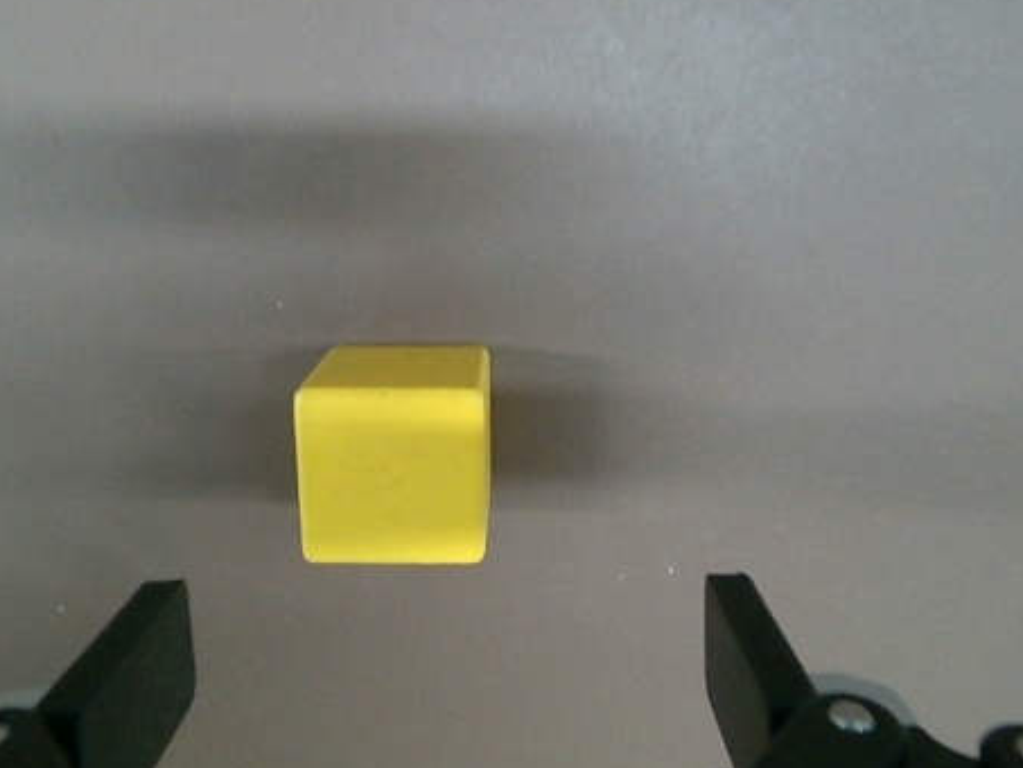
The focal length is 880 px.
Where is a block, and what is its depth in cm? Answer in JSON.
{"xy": [394, 455], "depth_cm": 23.8}
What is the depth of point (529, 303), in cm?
27.6
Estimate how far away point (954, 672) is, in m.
0.296
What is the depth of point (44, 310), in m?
0.278
